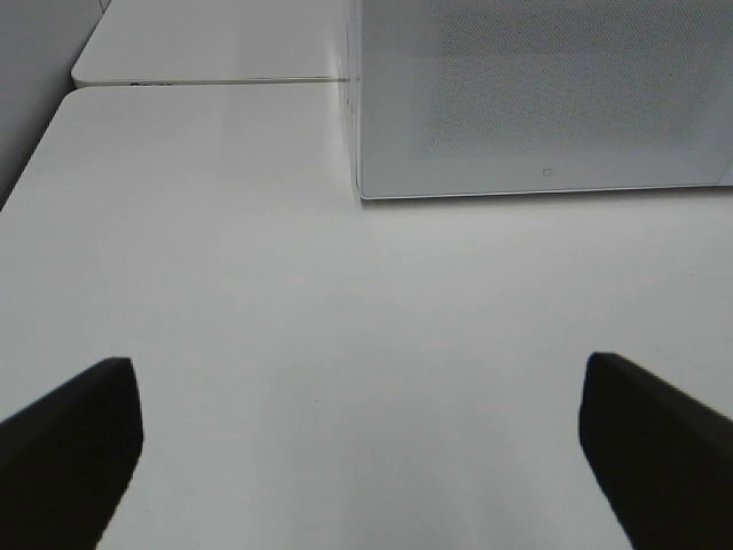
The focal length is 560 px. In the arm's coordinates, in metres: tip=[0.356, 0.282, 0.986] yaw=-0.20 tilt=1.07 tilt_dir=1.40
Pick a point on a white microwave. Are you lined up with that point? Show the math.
White microwave: at (538, 103)
Where the gripper would land, going straight down: below the picture
Error right in the picture ≈ 0.132 m
Error up in the picture ≈ 0.320 m
Picture right, in the arm's axes = (cos(yaw), sin(yaw)) = (cos(-0.20), sin(-0.20)) = (0.980, -0.199)
Picture up, in the arm's axes = (-sin(yaw), cos(yaw)) = (0.199, 0.980)
Move = error right × picture right + error up × picture up = 0.132 × (0.980, -0.199) + 0.320 × (0.199, 0.980) = (0.193, 0.287) m
New position = tip + move = (0.356, 0.282) + (0.193, 0.287) = (0.549, 0.569) m
Distance to move = √(0.193² + 0.287²) = 0.346 m
Lined up (within 0.02 m)? 0.346 ≥ 0.02, so no
